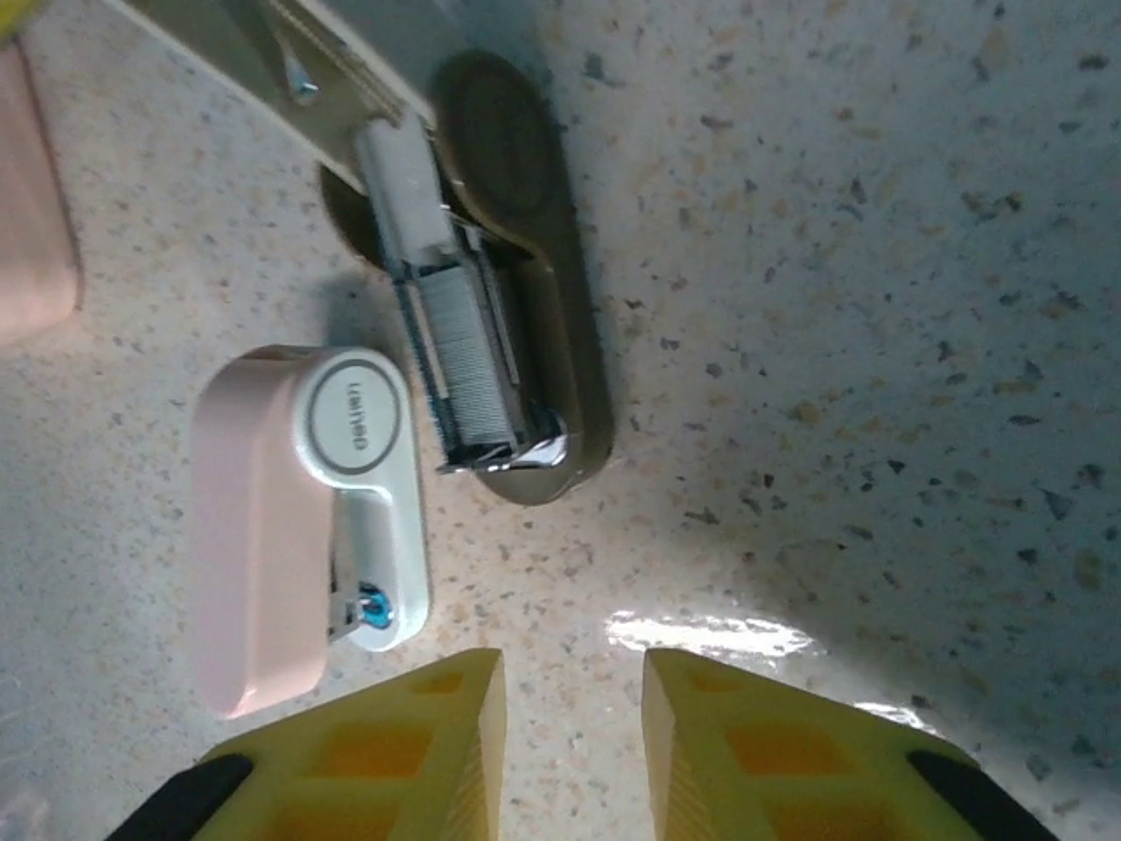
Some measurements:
From this photo, how wide is the pale pink stapler at (309, 559)?
Answer: 4.1 centimeters
longest dimension the pale pink stapler at (309, 559)
Answer: 6.3 centimeters
distance the pale pink stapler at (309, 559) and the tiny stapler at (423, 123)
Answer: 7.6 centimeters
From where this photo was taken, how far away is the pale pink stapler at (309, 559)?
Answer: 12.2 centimeters
